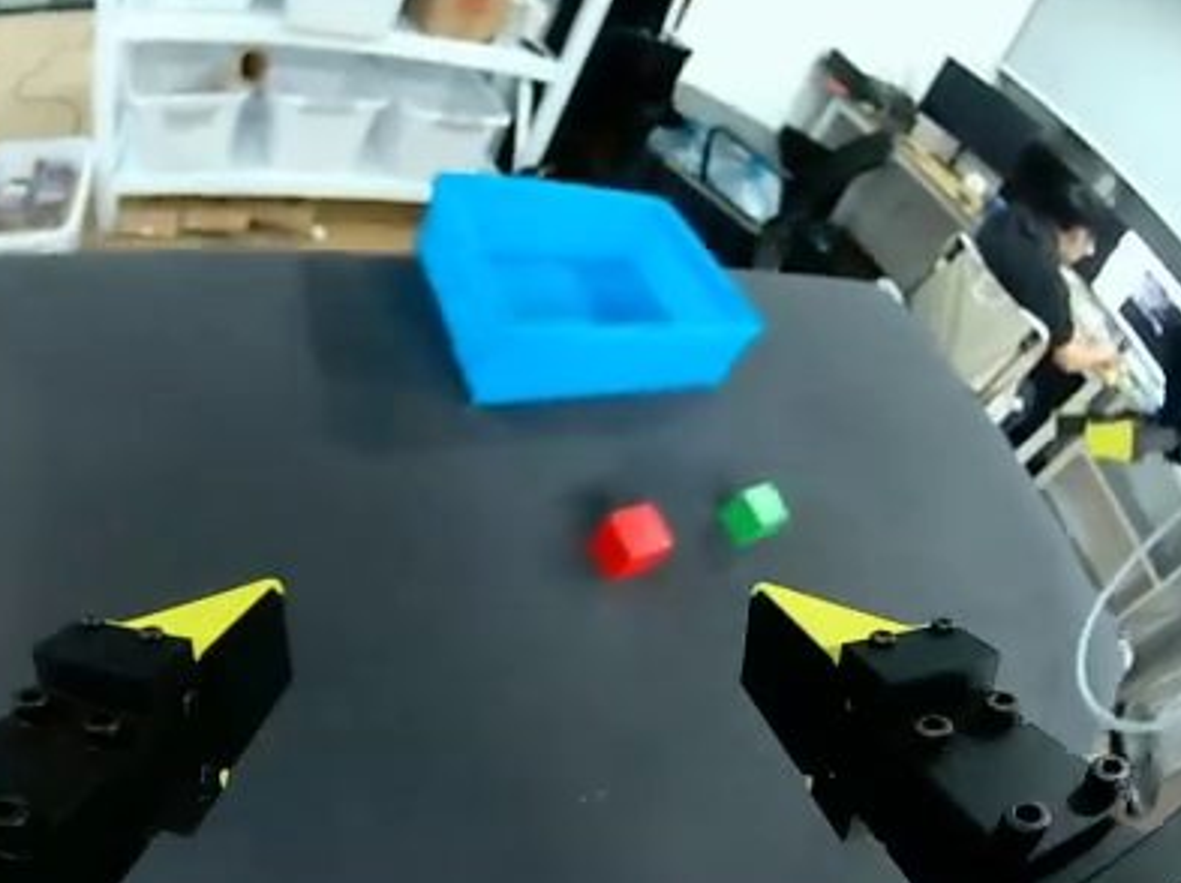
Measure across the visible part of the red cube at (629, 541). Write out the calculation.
True size: about 4.7 cm
Endpoints: (592, 554), (669, 528)
Apparent size = sqrt((669 - 592)^2 + (554 - 528)^2) = 81 px
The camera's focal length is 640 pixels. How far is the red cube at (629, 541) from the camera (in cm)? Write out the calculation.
Distance from the camera = focal length * true size / apparent size = 640 * 4.7 / 81 = 37.1 cm
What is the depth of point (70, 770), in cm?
4.5
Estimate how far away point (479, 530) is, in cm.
34.2
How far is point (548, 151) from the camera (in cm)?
174.3
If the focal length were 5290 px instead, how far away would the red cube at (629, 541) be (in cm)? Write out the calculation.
Distance from the camera = focal length * true size / apparent size = 5290 * 4.7 / 81 = 307.0 cm
